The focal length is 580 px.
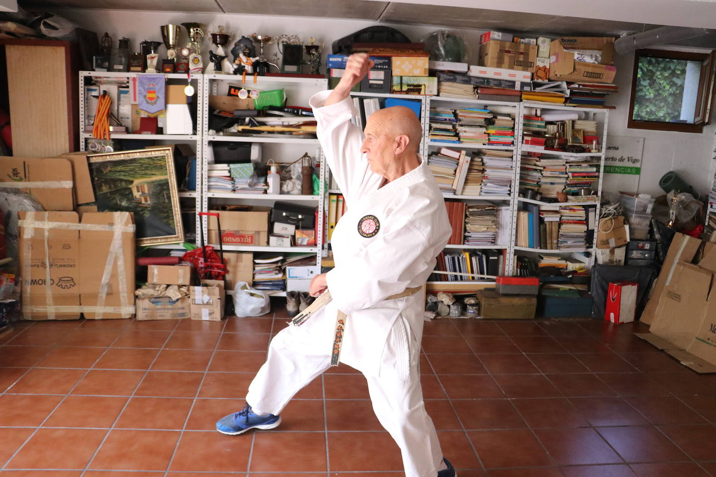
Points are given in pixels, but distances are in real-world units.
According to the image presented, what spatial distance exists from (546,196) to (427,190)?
3.18 metres

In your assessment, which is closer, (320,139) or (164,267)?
(320,139)

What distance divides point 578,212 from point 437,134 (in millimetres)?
1403

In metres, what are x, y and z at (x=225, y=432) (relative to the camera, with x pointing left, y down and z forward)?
(0.63, 0.93, 2.79)

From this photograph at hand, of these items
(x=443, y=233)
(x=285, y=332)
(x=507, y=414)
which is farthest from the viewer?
(x=507, y=414)

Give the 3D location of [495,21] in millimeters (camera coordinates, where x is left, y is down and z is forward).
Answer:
(-1106, -1746, 4672)

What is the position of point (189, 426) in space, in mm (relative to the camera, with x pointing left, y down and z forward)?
(830, 925, 2865)

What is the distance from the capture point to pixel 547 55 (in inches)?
193

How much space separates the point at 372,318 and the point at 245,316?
2563mm

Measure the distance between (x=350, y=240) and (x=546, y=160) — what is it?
3.30m

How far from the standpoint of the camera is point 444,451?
2.75m

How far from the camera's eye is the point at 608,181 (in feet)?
17.8

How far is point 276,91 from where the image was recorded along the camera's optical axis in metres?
4.73

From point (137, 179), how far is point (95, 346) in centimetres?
138

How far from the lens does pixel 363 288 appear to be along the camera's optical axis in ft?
6.97

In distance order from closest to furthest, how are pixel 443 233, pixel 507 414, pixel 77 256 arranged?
pixel 443 233
pixel 507 414
pixel 77 256

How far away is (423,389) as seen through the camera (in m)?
3.40

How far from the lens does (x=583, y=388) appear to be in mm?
3555

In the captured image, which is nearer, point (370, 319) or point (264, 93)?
point (370, 319)

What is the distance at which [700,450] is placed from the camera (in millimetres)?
2877

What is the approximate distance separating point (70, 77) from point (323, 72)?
1.98 meters

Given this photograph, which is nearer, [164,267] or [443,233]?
[443,233]

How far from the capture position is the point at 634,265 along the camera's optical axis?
16.8 ft
